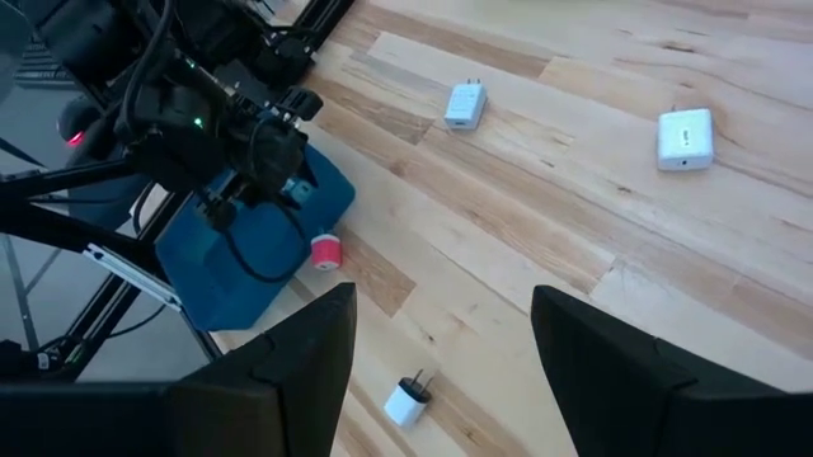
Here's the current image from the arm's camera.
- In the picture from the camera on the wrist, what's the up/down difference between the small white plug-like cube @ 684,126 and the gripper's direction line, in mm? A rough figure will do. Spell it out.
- Seventeen millimetres up
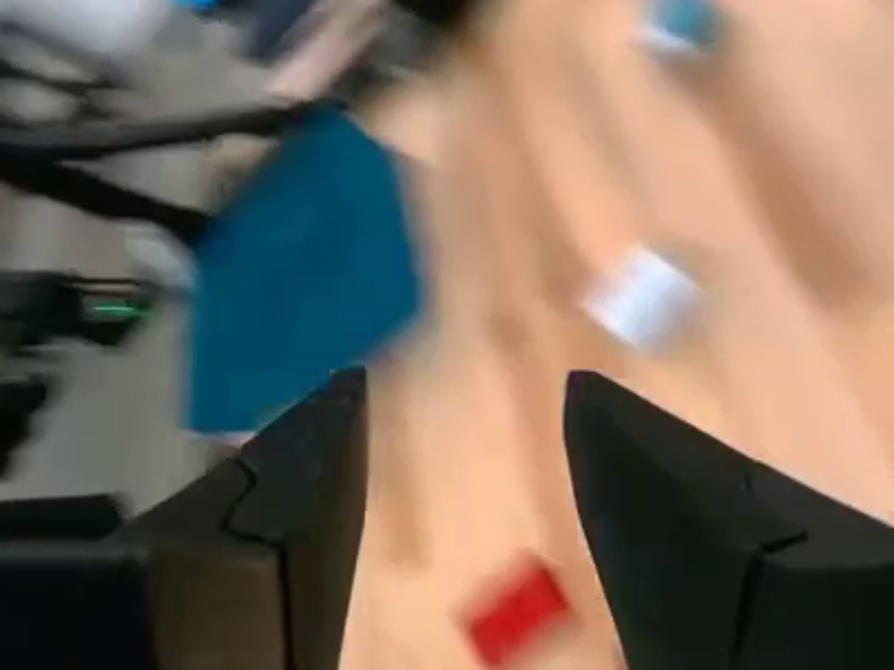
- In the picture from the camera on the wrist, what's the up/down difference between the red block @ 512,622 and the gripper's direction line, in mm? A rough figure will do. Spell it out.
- Two hundred fifty-one millimetres down
